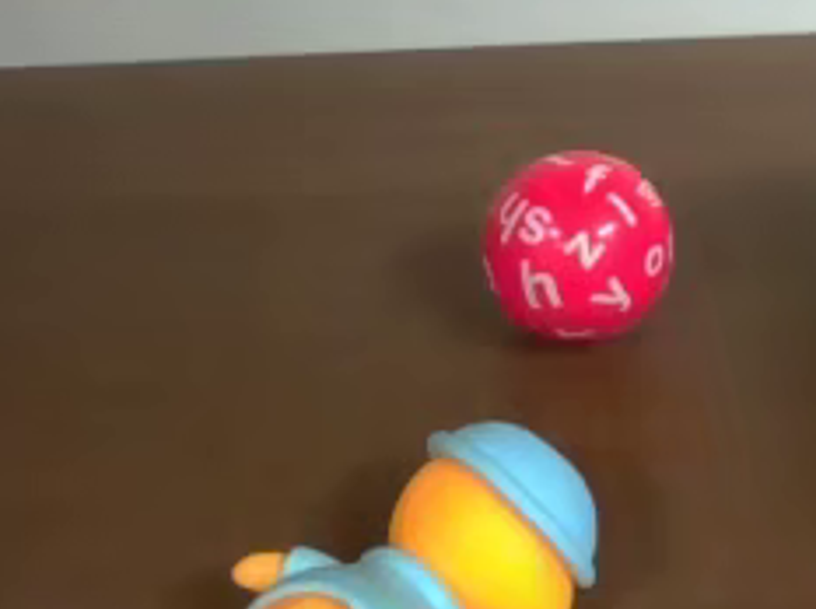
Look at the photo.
> Viewed upside down, would the red ball at pixel [576, 246] look higher in the photo than the blue hat at pixel [527, 488]?
no
> Which way does the red ball at pixel [576, 246] travel if it's shoved inward, toward the photo's middle, right or left?
left
